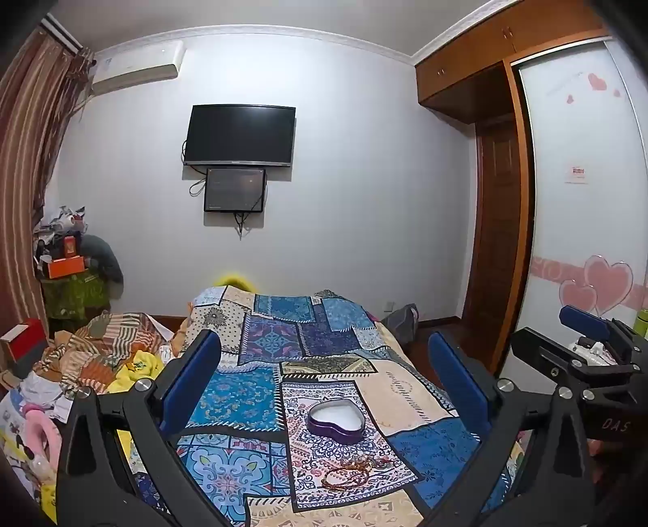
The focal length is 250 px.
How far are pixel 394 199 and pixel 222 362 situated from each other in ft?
5.522

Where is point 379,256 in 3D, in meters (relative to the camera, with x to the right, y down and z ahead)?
(0.426, -0.040, 1.925)

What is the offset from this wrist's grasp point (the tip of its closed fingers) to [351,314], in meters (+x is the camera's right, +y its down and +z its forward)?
(0.113, 0.191, 0.900)

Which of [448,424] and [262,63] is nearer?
[448,424]

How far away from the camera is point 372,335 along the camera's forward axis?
3.063ft

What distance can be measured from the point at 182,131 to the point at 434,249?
7.335 feet

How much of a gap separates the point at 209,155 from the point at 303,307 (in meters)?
1.155

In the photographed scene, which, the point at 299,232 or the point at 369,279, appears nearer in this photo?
the point at 299,232

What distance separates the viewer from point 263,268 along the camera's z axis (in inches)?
67.20

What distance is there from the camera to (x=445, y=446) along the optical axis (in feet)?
0.968

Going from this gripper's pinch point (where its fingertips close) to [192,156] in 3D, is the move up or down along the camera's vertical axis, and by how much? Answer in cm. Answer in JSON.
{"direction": "up", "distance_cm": 71.8}

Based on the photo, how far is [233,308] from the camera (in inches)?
34.60

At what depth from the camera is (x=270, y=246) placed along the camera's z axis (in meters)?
1.694

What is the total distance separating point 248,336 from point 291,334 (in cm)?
15.2

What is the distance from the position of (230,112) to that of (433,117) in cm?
171.7

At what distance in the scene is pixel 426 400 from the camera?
1.515 feet

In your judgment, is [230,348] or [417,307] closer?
[230,348]

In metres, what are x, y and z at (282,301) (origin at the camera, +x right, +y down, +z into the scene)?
(-0.195, 0.185, 1.114)

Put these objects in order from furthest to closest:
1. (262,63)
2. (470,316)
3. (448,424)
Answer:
(470,316) > (262,63) > (448,424)

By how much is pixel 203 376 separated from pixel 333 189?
1.741 metres

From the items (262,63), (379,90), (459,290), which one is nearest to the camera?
(262,63)

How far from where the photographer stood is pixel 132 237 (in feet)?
4.584

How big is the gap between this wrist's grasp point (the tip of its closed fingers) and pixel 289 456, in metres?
0.341

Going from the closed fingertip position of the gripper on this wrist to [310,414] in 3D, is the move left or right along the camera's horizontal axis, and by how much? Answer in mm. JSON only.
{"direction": "left", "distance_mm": 24}

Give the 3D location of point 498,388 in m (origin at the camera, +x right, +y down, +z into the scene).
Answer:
(0.062, 0.046, 0.064)

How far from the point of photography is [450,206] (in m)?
2.028

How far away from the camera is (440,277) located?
213.7 centimetres
